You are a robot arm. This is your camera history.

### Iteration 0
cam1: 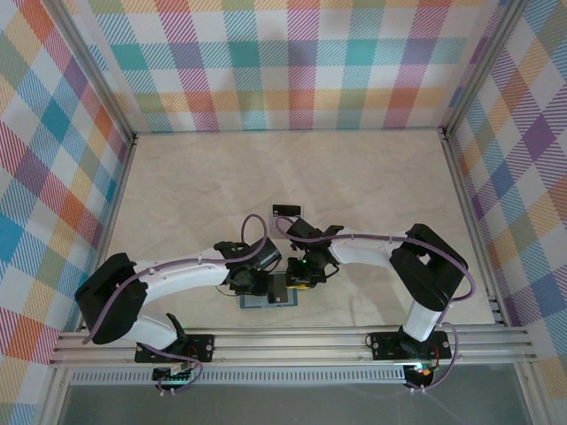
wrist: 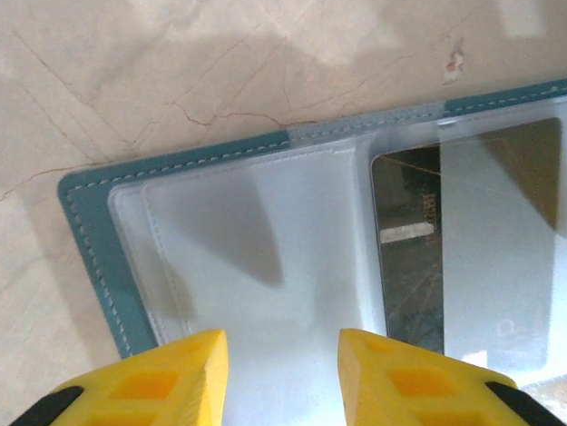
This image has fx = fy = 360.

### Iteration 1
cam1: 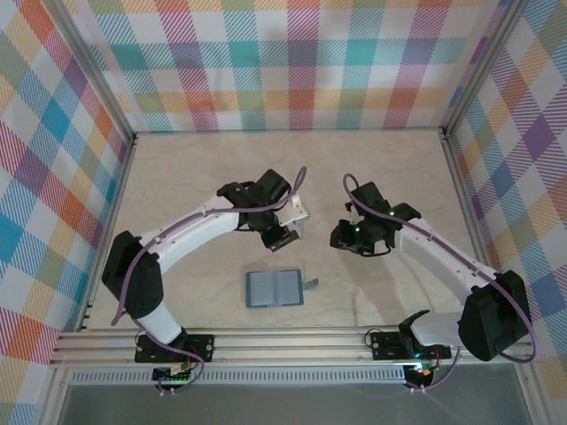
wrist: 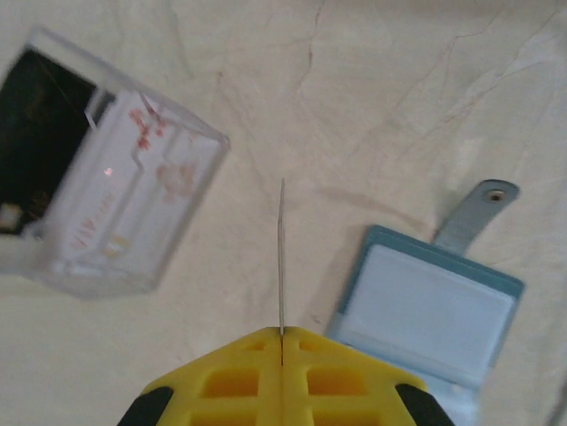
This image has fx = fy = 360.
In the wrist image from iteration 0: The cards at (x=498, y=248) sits 111mm from the camera.
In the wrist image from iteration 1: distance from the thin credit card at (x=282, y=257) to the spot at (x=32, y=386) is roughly 171mm
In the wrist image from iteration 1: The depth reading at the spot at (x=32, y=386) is 214mm.
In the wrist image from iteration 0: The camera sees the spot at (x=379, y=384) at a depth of 63mm.
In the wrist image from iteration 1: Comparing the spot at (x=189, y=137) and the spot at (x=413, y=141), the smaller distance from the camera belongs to the spot at (x=189, y=137).
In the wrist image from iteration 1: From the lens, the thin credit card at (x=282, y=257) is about 217mm away.
